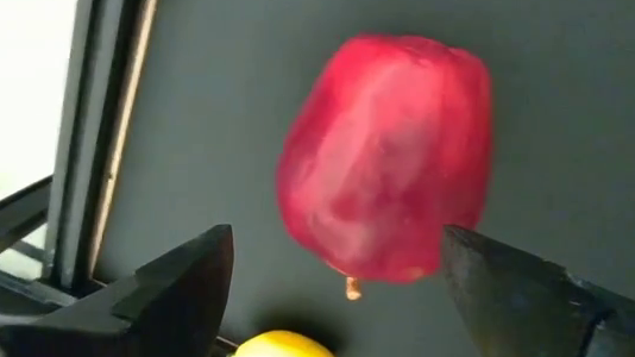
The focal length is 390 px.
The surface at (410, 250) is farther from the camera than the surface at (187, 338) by five centimetres.
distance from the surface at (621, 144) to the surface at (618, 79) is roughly three centimetres
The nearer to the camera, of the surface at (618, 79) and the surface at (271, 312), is the surface at (618, 79).
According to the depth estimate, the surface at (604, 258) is nineteen centimetres from the camera.
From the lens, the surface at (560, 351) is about seven centimetres away.
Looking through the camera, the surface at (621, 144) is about seventeen centimetres away.
